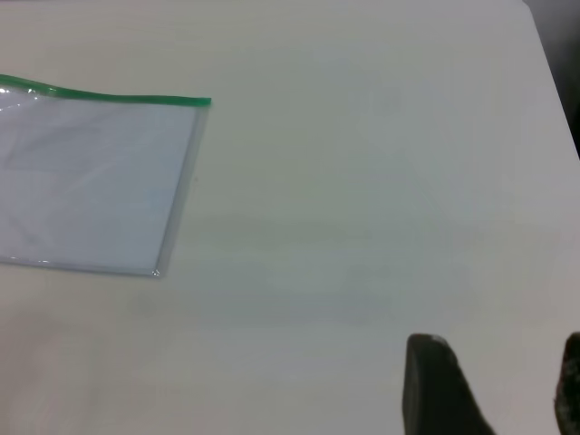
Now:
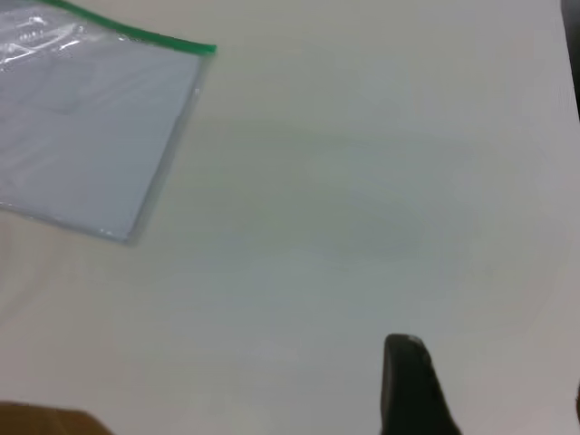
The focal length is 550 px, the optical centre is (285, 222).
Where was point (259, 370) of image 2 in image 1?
[281, 383]
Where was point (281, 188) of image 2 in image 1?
[284, 213]
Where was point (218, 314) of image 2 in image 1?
[235, 334]
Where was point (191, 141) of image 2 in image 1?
[195, 182]
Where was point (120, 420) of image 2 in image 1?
out of view
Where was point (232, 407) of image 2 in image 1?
[257, 422]
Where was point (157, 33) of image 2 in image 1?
[156, 94]
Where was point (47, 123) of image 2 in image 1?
[61, 181]
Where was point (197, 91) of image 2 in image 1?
[197, 138]
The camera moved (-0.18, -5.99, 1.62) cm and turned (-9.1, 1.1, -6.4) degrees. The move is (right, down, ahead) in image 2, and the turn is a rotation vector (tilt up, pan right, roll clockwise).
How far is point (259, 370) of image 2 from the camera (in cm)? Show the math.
Same point in image 1: (281, 383)
Lens distortion: small
Without the rotation = (281, 383) rotated by (9.1, -1.1, 6.4) degrees = (258, 290)
Shift in y = 290 - 370 = -80 px
Pixels from centre = 290 - 222 = 68 px
Depth = (focal length · move down - pixels from centre · move ahead) / shift = (550 · (-5.99) - 68 · 1.62) / (-80) = (-3294.5 - 110.16) / (-80) = -3404.66 / (-80) = 42.6 cm
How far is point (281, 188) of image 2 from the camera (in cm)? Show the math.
Same point in image 1: (284, 213)
Lens distortion: small
Without the rotation = (284, 213) rotated by (9.1, -1.1, 6.4) degrees = (279, 124)
Shift in y = 124 - 188 = -64 px
Pixels from centre = 124 - 222 = -98 px
Depth = (focal length · move down - pixels from centre · move ahead) / shift = (550 · (-5.99) - (-98) · 1.62) / (-64) = (-3294.5 - (-158.76)) / (-64) = -3135.74 / (-64) = 49.0 cm
